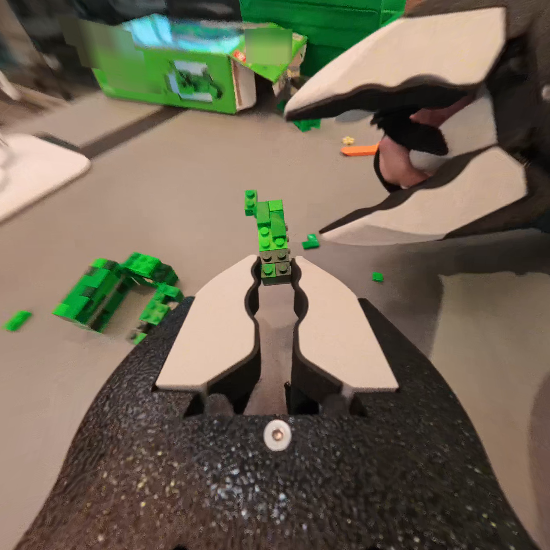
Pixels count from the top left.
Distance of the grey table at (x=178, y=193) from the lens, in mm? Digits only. 275
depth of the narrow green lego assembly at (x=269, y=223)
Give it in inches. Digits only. 5.2
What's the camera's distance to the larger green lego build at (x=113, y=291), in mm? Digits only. 181
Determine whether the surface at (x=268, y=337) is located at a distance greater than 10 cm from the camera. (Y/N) Y
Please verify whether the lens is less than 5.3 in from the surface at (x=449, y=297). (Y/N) N
